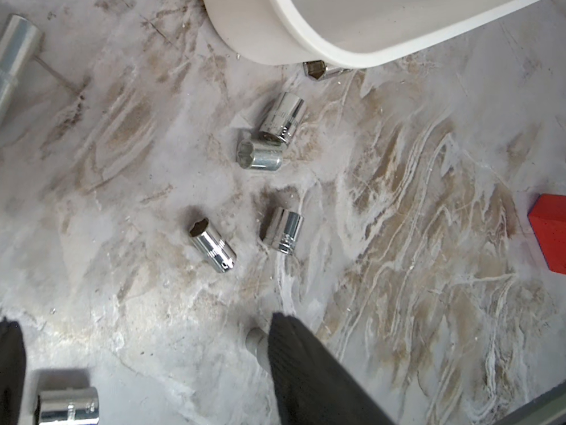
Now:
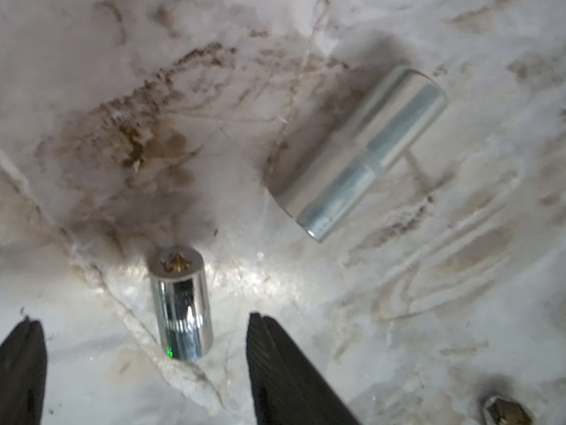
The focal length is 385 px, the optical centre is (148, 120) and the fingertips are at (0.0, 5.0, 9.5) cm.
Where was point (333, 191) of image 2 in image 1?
out of view
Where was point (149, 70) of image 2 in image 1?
out of view
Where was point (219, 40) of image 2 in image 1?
out of view
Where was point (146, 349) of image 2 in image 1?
out of view
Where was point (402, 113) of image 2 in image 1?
[12, 40]
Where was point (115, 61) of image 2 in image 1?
out of view
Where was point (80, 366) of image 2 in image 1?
out of view
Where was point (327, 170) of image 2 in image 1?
out of view
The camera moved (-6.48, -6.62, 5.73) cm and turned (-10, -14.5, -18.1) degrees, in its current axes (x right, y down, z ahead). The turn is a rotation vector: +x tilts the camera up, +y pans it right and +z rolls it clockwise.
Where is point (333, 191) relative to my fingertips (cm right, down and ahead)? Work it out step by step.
In image 1: out of view, so can't triangulate
Depth by eye ~ 10.0 cm
Right of the camera = (x - centre x) * depth / focal length = (333 - 148) * 10.0 / 385 = 4.8 cm
Down from the camera = (y - centre y) * depth / focal length = (191 - 120) * 10.0 / 385 = 1.8 cm
From the fingertips = (right, down, depth) - fingertips = (4.8, 1.8, 10.0) - (0.0, 5.0, 9.5) = (4.8, -3.2, 0.5) cm
Is that point where the fingertips would close? no
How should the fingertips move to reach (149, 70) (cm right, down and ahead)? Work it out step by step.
In image 1: out of view, so can't triangulate
Depth by eye ~ 10.3 cm
Right of the camera = (x - centre x) * depth / focal length = (149 - 148) * 10.3 / 385 = 0.0 cm
Down from the camera = (y - centre y) * depth / focal length = (70 - 120) * 10.3 / 385 = -1.3 cm
From the fingertips = (right, down, depth) - fingertips = (0.0, -1.3, 10.3) - (0.0, 5.0, 9.5) = (0.0, -6.3, 0.8) cm
Is that point where the fingertips would close? no
